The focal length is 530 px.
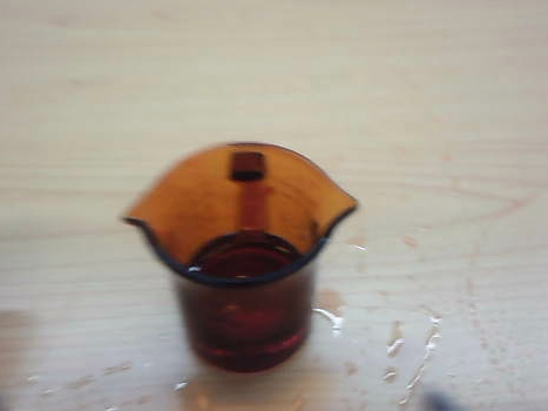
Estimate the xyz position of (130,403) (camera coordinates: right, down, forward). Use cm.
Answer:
(-4.8, 6.7, 18.1)

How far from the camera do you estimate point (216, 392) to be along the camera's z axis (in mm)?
184

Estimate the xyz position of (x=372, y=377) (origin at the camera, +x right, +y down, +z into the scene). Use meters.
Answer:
(0.034, 0.059, 0.186)

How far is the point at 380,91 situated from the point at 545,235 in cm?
11.9

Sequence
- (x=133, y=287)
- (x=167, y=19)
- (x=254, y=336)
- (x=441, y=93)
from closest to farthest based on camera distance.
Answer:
(x=254, y=336), (x=133, y=287), (x=441, y=93), (x=167, y=19)

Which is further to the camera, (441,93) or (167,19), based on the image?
(167,19)

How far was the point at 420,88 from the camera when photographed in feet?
0.990

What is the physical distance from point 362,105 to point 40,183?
0.561 ft

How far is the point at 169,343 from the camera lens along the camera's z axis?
197mm

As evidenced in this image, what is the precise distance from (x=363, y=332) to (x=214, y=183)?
0.254 feet

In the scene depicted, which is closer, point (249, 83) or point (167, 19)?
point (249, 83)

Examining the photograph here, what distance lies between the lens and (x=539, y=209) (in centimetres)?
23.8

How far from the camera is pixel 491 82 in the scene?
30.4cm

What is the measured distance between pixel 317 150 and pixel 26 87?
178 millimetres

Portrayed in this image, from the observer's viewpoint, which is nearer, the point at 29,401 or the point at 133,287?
the point at 29,401

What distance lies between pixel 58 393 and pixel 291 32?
0.840 ft

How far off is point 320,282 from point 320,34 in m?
0.193

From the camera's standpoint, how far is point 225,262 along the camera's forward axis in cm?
19.5

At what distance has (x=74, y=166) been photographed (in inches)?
10.37

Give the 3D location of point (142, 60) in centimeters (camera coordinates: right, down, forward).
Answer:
(-8.2, -9.0, 32.9)

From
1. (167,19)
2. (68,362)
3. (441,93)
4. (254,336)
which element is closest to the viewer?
(254,336)

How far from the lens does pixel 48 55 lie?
0.334 metres

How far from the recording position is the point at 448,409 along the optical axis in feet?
0.586
